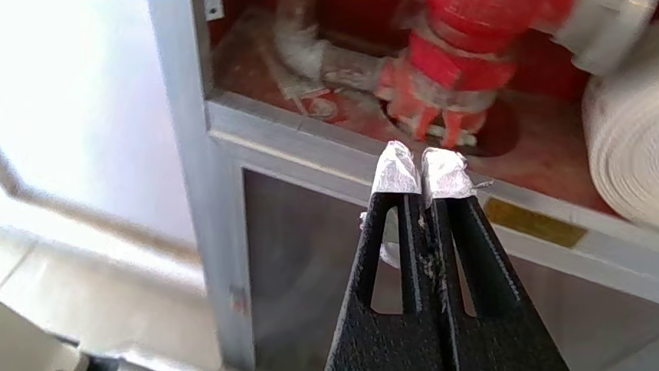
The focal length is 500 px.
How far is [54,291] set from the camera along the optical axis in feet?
4.515

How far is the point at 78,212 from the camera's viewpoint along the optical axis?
4.192 feet

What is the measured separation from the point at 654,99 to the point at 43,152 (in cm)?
111.6

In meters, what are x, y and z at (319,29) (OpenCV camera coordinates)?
(-0.010, -0.157, 0.502)

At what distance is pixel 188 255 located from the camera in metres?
1.256

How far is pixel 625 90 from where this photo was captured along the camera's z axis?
0.359m

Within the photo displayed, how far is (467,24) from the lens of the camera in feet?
1.141

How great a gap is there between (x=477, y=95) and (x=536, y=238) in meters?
0.142

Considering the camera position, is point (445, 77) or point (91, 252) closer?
point (445, 77)

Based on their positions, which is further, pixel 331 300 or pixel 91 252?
pixel 91 252

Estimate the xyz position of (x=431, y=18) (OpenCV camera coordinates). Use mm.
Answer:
(80, -131, 380)

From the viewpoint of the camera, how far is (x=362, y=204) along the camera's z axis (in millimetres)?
482

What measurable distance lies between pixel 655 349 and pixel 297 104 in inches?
18.94

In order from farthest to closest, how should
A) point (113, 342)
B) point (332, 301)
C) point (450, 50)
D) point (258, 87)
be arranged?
point (113, 342) → point (332, 301) → point (258, 87) → point (450, 50)

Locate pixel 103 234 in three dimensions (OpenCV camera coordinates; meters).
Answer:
(-0.553, 0.122, 1.279)

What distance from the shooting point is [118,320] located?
135.1 cm

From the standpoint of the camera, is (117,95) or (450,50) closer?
(450,50)

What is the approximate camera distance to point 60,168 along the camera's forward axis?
1.120 metres

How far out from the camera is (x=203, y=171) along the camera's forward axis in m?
0.525

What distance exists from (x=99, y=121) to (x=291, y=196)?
568mm

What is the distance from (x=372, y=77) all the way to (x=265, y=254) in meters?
0.279

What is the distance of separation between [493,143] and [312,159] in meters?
0.170

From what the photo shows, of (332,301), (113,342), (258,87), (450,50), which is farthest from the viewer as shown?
(113,342)
